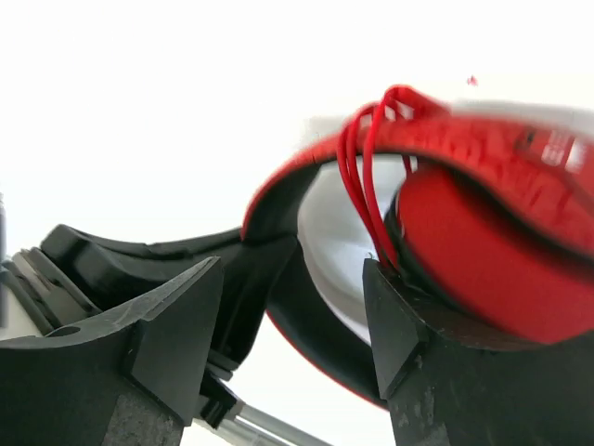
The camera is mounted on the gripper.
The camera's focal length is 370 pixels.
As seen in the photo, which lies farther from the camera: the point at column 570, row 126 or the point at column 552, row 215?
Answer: point at column 570, row 126
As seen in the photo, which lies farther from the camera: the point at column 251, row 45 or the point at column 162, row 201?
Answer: point at column 162, row 201
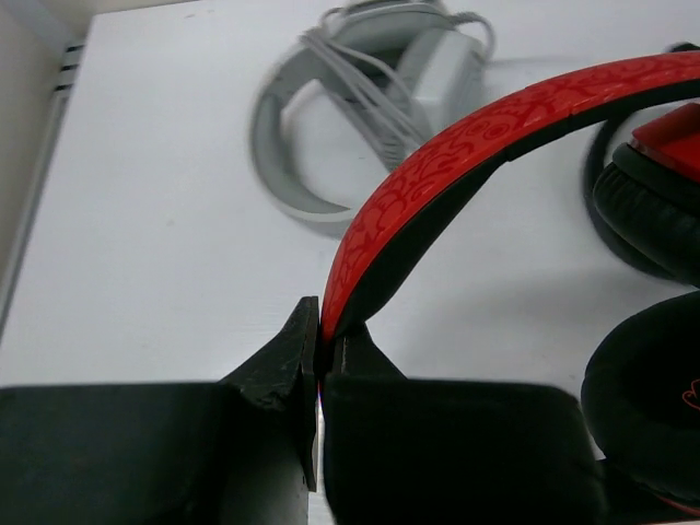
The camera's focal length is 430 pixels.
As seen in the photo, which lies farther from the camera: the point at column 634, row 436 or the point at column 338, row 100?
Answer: point at column 338, row 100
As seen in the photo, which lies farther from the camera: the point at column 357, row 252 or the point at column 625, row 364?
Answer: point at column 625, row 364
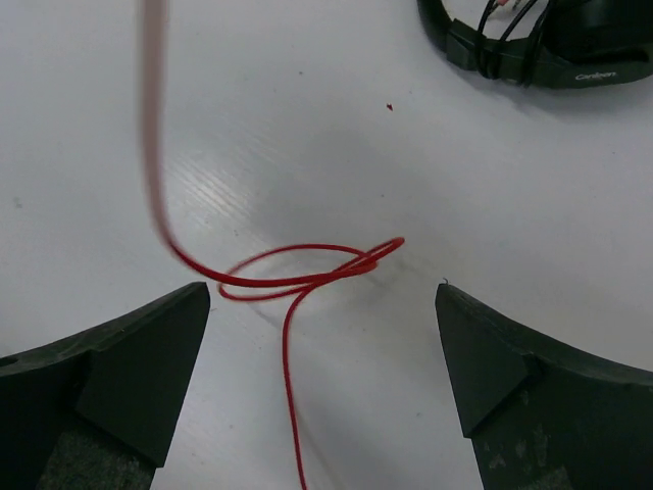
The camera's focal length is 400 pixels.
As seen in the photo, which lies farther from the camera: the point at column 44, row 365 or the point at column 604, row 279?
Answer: point at column 604, row 279
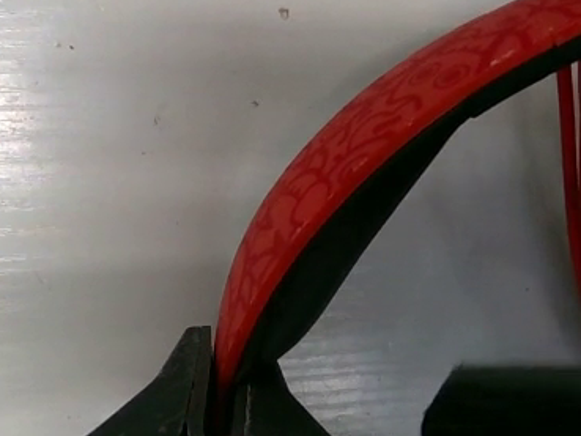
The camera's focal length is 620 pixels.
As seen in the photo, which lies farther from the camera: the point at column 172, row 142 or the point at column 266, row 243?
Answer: point at column 172, row 142
